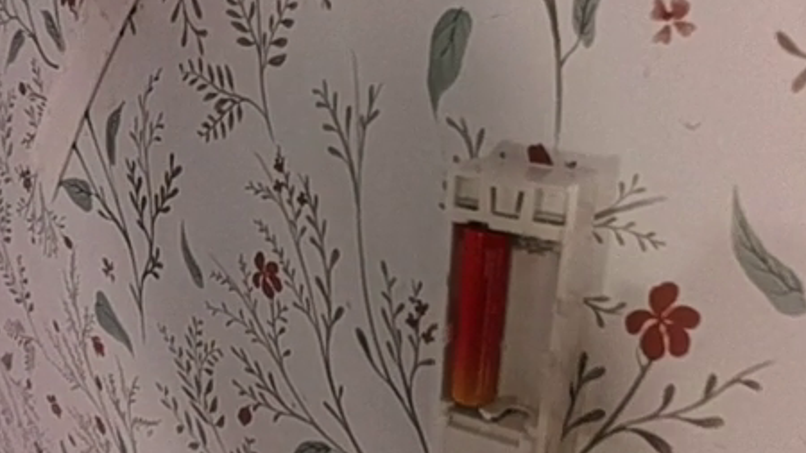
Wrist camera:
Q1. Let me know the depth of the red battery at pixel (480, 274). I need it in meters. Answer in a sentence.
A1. Looking through the camera, the red battery at pixel (480, 274) is about 0.130m away.

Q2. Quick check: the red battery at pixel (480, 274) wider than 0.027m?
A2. no

